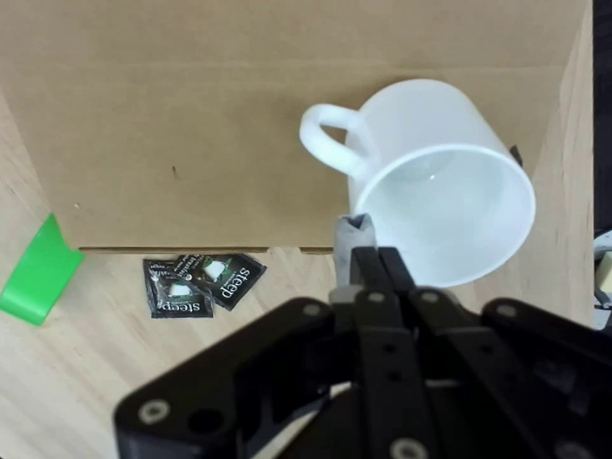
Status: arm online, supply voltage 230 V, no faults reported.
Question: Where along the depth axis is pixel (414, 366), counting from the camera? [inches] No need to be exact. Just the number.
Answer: 4

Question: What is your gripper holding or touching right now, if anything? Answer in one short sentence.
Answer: There is something pale grey at the tip of my gripper, by the rim of the white mug, but I can't tell for sure whether I'm gripping it.

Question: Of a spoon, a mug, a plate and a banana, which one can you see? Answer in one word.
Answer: Mug

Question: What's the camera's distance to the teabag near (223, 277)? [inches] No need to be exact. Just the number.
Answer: 18

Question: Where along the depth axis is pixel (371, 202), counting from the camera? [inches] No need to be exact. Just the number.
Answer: 10

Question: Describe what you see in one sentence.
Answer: A black gripper reaches towards a white mug lying on its side on a piece of cardboard, with small dark packets and a bright green object nearby on a light wooden surface.

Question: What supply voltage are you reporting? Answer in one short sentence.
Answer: My supply voltage is 230 V.

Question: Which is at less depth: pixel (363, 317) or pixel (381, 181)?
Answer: pixel (363, 317)

